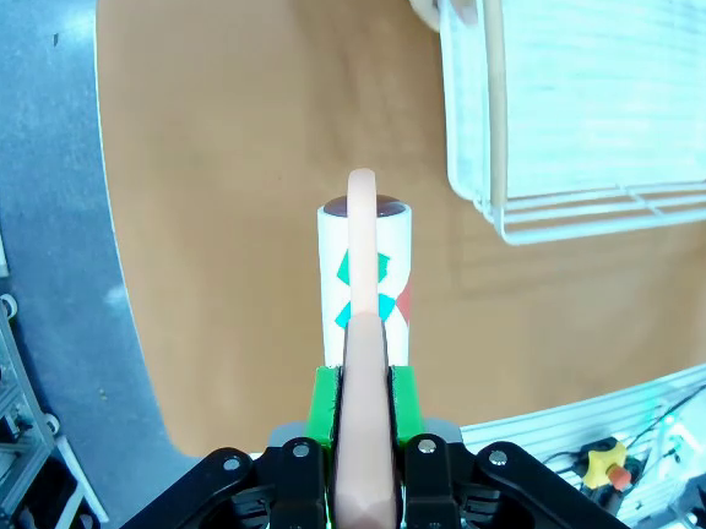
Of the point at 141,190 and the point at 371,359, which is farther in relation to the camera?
the point at 141,190

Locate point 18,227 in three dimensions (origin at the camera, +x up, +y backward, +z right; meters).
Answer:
(0.123, -1.111, -1.043)

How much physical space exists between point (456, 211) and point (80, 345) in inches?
50.88

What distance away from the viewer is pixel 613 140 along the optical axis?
0.469m

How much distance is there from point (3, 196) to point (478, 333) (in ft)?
4.597

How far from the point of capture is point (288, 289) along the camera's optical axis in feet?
1.583

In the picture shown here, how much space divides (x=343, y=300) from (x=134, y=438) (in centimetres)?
151.7

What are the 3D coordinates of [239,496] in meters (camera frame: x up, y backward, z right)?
(-0.056, -0.095, -0.028)

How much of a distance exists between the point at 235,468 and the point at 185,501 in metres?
0.016

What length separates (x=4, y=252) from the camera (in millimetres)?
1124

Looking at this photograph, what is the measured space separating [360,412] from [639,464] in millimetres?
936

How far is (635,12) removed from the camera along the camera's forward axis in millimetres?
417

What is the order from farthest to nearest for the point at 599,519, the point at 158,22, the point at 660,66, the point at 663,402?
1. the point at 663,402
2. the point at 660,66
3. the point at 158,22
4. the point at 599,519

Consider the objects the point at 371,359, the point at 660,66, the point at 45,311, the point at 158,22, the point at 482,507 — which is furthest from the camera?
the point at 45,311

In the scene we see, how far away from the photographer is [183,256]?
1.510 feet

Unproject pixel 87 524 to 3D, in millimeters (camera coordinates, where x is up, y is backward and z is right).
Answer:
(-1087, -1405, -1126)

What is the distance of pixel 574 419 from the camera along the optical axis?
69.0cm

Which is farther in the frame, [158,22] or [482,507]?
[158,22]

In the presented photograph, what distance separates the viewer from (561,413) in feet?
2.237

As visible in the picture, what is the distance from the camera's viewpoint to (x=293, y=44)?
41.5cm

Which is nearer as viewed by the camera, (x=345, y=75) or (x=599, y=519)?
(x=599, y=519)

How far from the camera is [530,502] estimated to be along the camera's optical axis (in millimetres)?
87

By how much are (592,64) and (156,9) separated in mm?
496
